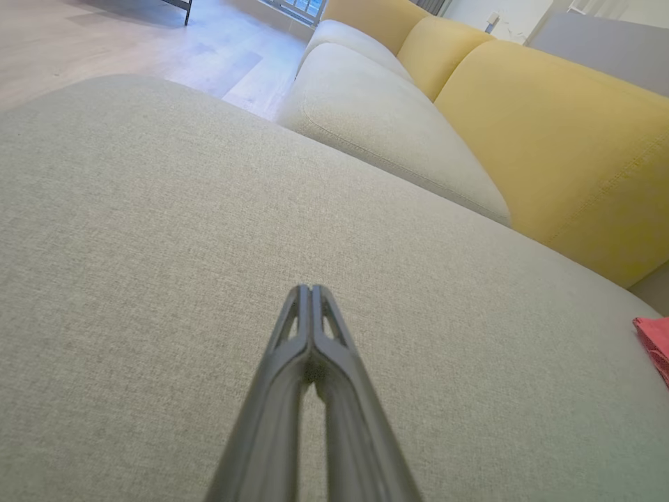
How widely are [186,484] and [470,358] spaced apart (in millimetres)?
214

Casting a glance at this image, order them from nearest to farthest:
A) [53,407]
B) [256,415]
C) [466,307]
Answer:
[256,415] → [53,407] → [466,307]

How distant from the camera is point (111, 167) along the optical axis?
0.24 m

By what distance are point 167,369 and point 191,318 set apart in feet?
0.10

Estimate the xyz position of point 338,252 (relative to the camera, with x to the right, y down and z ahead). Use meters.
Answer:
(0.003, 0.001, 0.285)

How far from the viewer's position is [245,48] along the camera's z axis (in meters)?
2.19

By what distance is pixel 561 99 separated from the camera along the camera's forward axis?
35.65 inches

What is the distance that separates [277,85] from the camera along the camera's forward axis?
6.304 ft

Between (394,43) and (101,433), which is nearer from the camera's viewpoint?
(101,433)

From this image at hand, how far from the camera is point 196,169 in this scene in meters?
0.29

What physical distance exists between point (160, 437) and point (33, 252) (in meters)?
0.12

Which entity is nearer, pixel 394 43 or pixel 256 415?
pixel 256 415

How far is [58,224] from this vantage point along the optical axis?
7.49 inches

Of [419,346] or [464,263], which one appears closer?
[419,346]

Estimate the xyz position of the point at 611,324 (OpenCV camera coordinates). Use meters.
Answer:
(0.348, 0.093, 0.439)

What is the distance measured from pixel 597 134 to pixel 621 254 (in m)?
0.27

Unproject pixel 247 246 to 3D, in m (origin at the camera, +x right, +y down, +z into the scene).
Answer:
(-0.063, -0.003, 0.244)

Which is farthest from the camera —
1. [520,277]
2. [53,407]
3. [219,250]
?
[520,277]

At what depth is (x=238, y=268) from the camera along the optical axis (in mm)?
225

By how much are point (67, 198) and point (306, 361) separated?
221mm

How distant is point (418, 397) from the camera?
223 mm

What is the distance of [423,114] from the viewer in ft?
3.45

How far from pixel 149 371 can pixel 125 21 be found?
6.834ft
